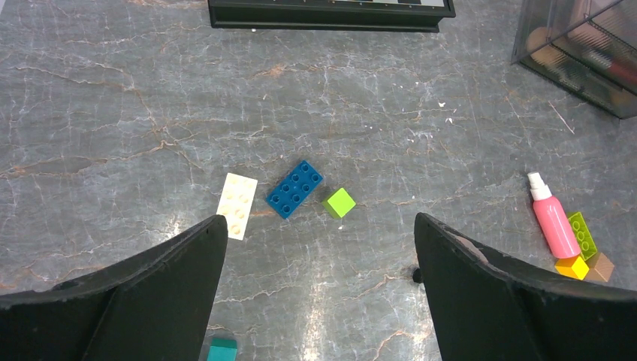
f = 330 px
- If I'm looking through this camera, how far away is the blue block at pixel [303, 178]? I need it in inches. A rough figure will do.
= 14
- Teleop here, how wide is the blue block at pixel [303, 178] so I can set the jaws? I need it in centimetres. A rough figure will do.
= 3
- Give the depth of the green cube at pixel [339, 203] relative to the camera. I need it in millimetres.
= 357
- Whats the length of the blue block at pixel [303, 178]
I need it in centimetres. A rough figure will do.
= 6
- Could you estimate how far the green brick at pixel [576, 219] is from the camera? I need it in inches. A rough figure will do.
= 18
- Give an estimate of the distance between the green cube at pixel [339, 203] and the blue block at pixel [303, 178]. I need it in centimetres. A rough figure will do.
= 5
